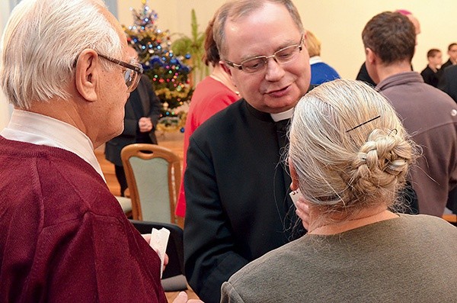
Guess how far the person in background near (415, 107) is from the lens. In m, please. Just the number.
3.776
